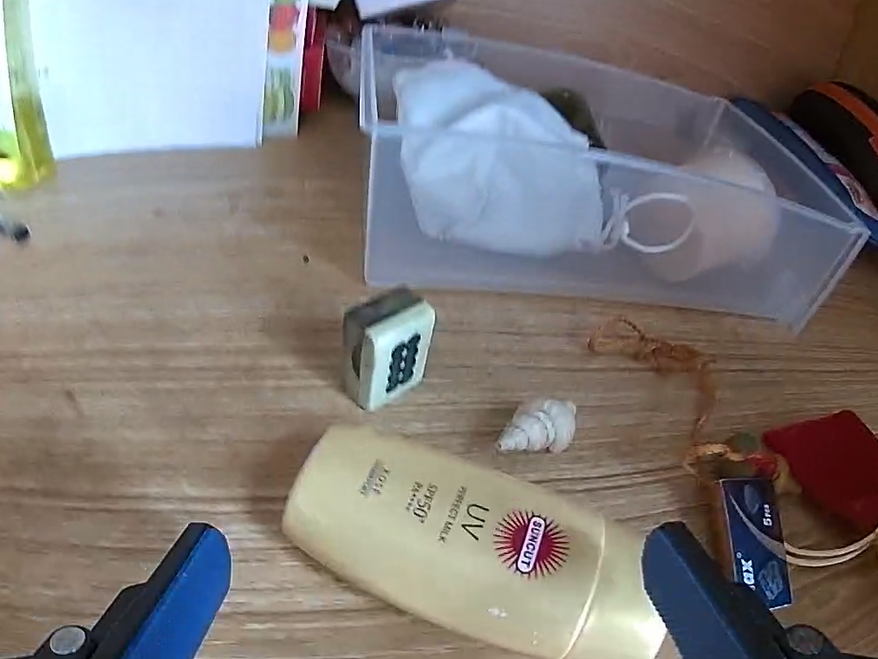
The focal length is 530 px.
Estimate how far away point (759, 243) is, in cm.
21.1
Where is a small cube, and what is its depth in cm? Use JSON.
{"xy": [386, 335], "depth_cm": 15.4}
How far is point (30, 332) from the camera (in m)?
0.167
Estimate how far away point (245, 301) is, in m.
0.198
